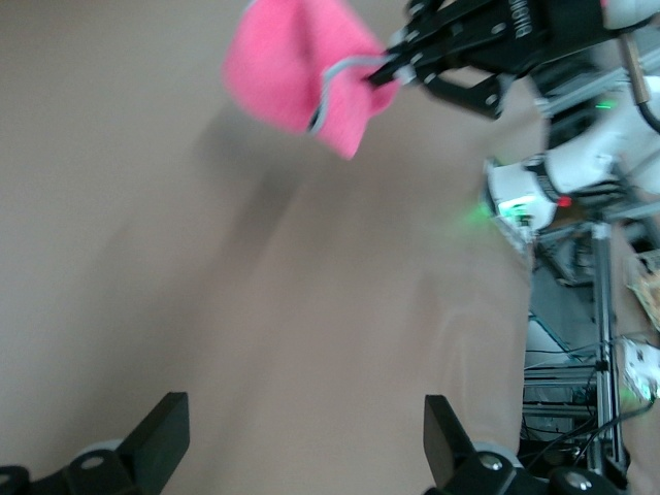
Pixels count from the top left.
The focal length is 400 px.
> Which is at a greater distance from the camera, the surface at [251, 297] or the towel at [305, 72]?
surface at [251, 297]
> What depth does the camera see the surface at [368, 292] at? [metres]
0.661
> Could you estimate how far the surface at [315, 314] is from the camera? [metres]
0.580
> need distance the surface at [375, 295] to the towel at [305, 72]
[metres]
0.393
